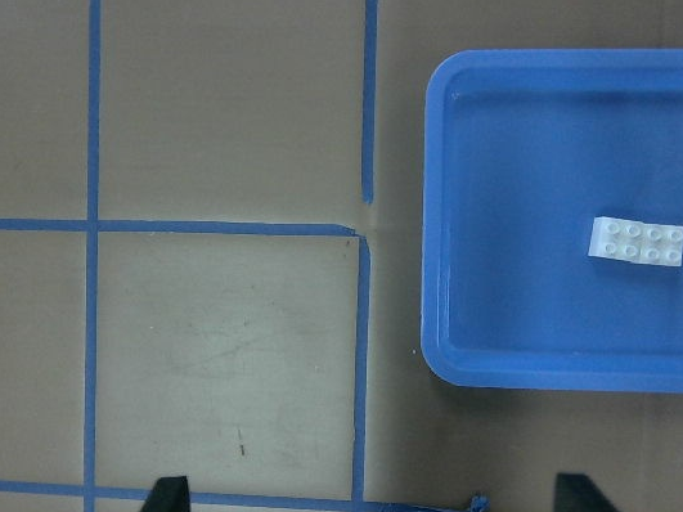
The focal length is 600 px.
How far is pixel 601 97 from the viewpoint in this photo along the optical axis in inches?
19.52

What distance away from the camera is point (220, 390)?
51.9 cm

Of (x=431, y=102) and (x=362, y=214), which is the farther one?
(x=362, y=214)

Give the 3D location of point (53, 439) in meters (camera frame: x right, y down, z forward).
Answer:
(-0.259, 0.165, 0.528)

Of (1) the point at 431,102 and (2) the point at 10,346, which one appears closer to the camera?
(1) the point at 431,102

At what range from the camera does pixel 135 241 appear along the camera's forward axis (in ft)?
1.708

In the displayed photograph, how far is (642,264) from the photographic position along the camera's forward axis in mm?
499

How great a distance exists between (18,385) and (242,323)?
0.213 metres

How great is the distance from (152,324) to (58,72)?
0.236 meters

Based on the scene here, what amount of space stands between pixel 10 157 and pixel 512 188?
0.438m

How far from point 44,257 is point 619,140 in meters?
0.503

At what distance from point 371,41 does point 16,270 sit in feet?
1.217

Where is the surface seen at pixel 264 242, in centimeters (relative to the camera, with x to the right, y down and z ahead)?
(-6.7, -1.2, 51.5)

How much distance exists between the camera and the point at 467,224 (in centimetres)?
50.5

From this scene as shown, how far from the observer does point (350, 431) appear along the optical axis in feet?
1.687

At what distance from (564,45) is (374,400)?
33.6cm

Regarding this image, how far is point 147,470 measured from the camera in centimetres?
52.4

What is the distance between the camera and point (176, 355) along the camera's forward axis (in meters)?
0.521

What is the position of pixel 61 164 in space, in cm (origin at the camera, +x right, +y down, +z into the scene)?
(-24.7, -8.1, 52.3)

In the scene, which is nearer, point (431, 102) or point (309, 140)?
point (431, 102)

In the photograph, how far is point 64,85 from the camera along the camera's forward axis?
0.521 metres
